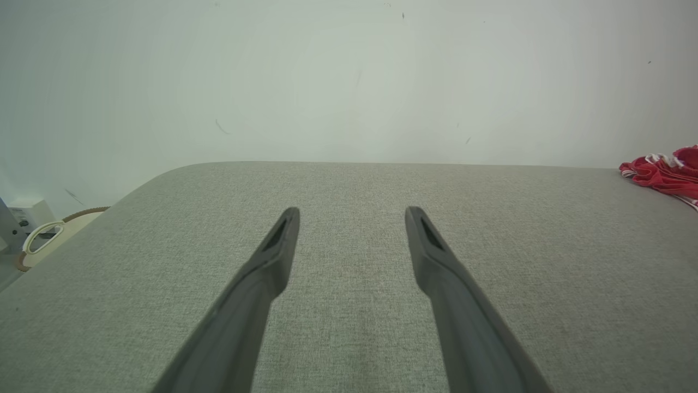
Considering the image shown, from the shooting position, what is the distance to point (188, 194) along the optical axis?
1.134 ft

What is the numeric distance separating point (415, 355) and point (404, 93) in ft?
1.607

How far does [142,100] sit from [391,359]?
0.657 metres

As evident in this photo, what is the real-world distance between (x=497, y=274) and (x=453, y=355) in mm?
191

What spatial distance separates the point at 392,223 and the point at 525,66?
493 millimetres

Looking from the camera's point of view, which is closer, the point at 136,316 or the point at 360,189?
the point at 136,316

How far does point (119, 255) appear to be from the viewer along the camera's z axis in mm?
249

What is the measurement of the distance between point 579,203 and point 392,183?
234mm

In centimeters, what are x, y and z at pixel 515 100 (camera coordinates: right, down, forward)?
(35.7, -19.1, 55.2)

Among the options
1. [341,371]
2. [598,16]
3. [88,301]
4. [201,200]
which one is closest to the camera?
[341,371]

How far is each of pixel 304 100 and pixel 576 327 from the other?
526 mm

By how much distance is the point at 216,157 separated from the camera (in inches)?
23.31

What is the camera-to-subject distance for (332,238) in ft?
0.852

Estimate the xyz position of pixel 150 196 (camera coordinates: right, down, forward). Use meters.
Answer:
(-0.260, 0.009, 0.349)

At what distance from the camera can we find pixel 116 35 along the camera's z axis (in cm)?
48.8

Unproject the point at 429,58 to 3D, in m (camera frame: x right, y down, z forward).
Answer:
(0.164, -0.259, 0.518)

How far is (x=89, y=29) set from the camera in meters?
0.481

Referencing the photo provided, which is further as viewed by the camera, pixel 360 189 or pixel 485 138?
pixel 485 138

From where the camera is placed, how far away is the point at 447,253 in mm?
79

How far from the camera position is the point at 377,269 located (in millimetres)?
226

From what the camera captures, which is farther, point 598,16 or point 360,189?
point 598,16

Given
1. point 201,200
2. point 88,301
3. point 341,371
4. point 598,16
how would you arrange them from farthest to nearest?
point 598,16 > point 201,200 > point 88,301 > point 341,371

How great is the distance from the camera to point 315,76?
52.8cm
